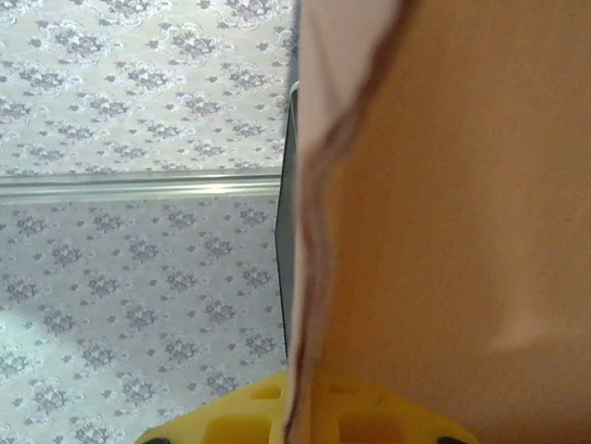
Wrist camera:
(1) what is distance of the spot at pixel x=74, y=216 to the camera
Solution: Somewhere near 29.9 inches.
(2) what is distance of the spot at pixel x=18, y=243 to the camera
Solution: Somewhere near 28.8 inches.
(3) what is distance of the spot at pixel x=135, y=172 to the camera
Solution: Somewhere near 30.1 inches.
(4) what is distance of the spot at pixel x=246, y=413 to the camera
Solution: Somewhere near 2.8 inches.
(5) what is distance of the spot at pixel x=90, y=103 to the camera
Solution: Somewhere near 23.2 inches.
